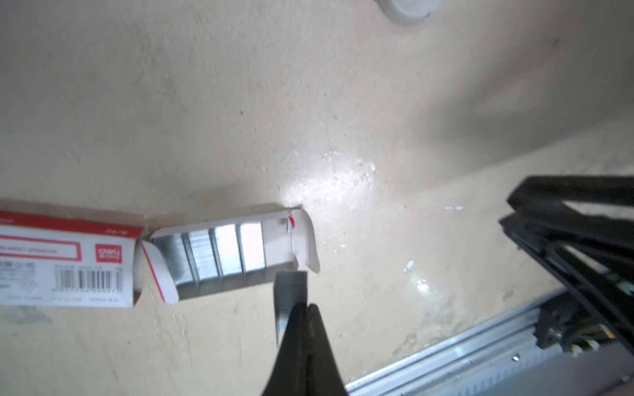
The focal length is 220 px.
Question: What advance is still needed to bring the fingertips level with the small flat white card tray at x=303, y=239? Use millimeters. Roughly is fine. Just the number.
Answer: 46

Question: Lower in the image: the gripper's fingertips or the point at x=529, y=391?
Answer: the point at x=529, y=391

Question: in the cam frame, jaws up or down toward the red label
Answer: up

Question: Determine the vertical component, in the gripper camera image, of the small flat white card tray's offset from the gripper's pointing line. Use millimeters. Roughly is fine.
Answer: 3 up

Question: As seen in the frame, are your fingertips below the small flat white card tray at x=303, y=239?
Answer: yes

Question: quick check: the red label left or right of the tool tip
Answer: left

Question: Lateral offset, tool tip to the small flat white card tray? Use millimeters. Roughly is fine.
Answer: 1 to the right

